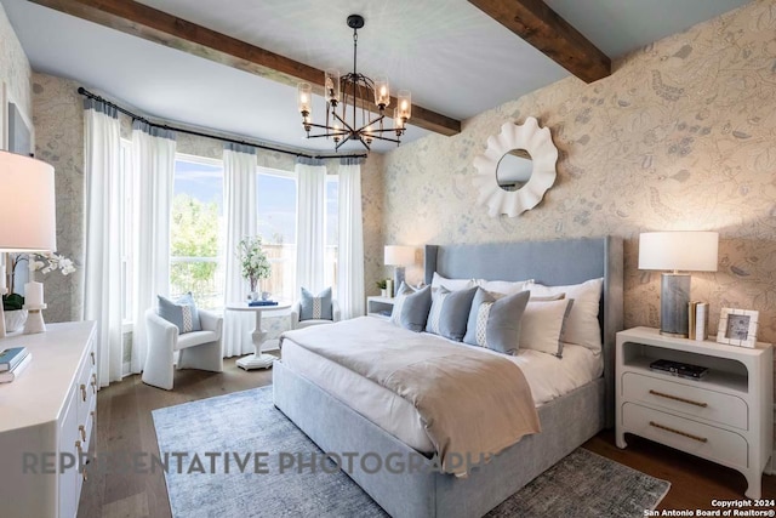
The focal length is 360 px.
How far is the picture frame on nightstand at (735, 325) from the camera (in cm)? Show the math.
Endpoints: (718, 325), (757, 329)
Real span ≈ 23.0 cm
Span in pixels = √((757 − 718)² + (329 − 325)²) = 39 px
Depth = focal length × real span / span in pixels = 360 × 23.0 / 39 = 212.3 cm
